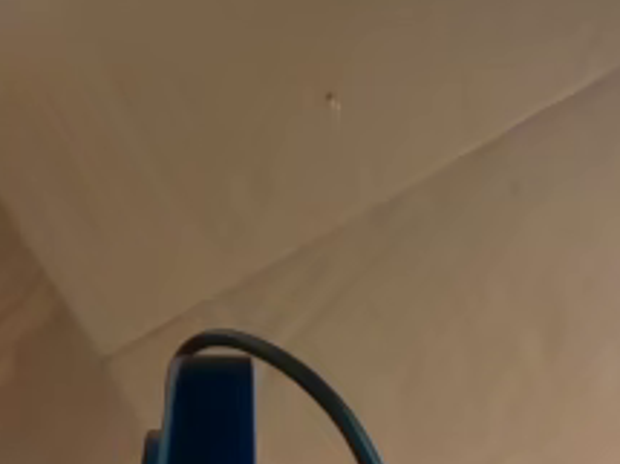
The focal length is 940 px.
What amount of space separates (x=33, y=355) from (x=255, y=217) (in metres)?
0.259

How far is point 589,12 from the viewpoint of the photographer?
88.3 centimetres

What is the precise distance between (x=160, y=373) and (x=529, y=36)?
0.506m

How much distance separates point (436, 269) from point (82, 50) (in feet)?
1.379

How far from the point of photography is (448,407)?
98.0 cm

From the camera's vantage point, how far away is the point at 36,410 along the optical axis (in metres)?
0.833

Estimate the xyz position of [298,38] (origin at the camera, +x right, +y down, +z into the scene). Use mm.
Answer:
(-13, -188, 914)

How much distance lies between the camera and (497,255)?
942mm

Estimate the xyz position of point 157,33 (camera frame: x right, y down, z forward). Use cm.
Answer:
(-15.4, -19.9, 92.5)

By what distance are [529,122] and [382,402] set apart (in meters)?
0.318

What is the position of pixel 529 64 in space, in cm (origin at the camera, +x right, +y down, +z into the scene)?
(20.2, -15.7, 89.9)

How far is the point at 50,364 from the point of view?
0.903m

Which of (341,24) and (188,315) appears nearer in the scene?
(341,24)

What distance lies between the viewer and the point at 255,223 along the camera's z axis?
3.141ft

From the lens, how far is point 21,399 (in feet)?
2.689

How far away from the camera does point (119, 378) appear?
3.307 feet

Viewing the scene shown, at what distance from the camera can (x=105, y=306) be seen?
991mm

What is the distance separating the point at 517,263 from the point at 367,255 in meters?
0.145

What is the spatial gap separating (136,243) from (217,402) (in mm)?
910
